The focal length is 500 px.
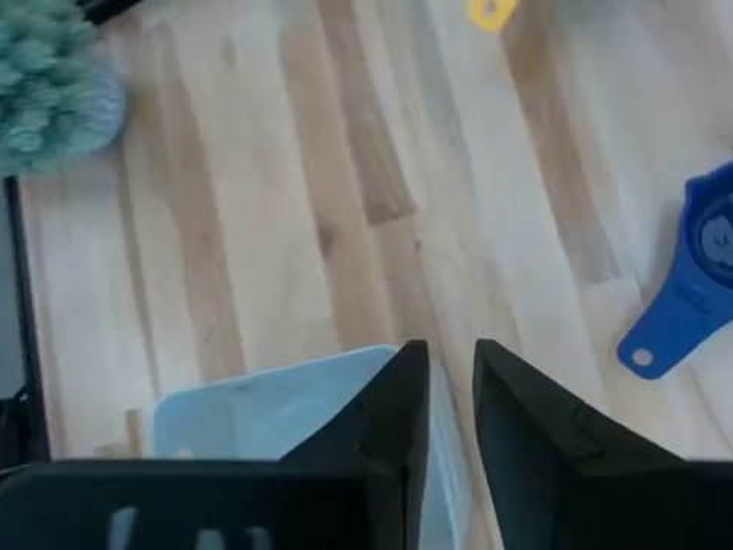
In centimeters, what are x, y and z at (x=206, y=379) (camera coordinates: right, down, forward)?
(-13.3, 8.8, 42.6)

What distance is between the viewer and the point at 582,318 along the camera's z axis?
0.317 metres

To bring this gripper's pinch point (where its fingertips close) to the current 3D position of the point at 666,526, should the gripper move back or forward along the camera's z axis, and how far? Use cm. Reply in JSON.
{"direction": "back", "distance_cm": 6.9}

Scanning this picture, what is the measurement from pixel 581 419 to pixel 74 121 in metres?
0.469

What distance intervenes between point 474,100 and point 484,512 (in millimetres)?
292

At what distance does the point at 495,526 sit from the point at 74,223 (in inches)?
18.48

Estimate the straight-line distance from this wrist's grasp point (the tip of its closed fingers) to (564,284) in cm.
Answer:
24.4

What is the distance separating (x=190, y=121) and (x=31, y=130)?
120 millimetres

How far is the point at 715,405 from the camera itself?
28.2 centimetres

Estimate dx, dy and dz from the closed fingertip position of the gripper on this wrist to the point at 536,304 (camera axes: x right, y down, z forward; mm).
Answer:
(97, 1, 221)

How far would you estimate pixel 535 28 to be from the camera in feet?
1.146

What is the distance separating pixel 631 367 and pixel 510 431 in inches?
9.60

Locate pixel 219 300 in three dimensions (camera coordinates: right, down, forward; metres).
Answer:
(-0.124, 0.022, 0.430)

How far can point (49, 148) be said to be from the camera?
16.60 inches

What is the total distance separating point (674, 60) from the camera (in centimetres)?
31.1

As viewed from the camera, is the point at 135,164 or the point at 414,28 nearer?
the point at 414,28

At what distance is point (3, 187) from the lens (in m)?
0.554

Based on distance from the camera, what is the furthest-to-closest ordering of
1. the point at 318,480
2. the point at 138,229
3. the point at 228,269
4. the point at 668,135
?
the point at 138,229
the point at 228,269
the point at 668,135
the point at 318,480

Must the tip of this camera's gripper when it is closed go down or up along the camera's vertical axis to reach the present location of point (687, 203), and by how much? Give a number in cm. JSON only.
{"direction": "up", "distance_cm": 5.9}

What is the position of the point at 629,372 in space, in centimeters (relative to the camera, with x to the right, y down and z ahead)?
(16.8, 6.2, 30.2)

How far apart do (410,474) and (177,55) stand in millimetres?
508

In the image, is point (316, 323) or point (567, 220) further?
point (316, 323)

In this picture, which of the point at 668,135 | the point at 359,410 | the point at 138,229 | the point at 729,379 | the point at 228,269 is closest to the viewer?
the point at 359,410

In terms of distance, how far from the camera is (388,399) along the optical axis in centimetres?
7.5

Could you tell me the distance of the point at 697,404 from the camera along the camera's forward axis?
0.937 feet

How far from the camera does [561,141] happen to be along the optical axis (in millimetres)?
334
